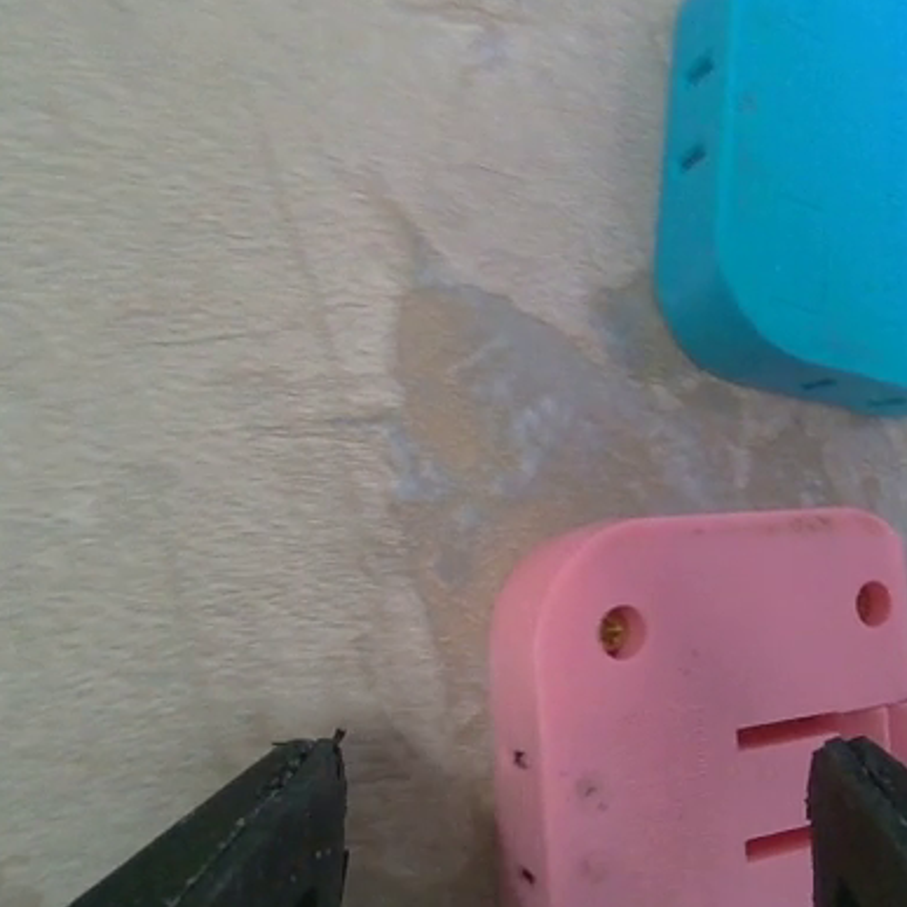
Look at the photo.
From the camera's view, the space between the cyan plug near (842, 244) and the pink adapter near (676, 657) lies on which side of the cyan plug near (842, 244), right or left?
left
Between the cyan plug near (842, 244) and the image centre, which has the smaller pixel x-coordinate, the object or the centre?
the centre
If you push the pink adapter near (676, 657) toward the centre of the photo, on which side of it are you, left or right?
right
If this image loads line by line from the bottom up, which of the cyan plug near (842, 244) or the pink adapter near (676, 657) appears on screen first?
the pink adapter
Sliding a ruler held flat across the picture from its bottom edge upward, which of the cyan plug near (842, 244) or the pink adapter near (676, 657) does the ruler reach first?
the pink adapter
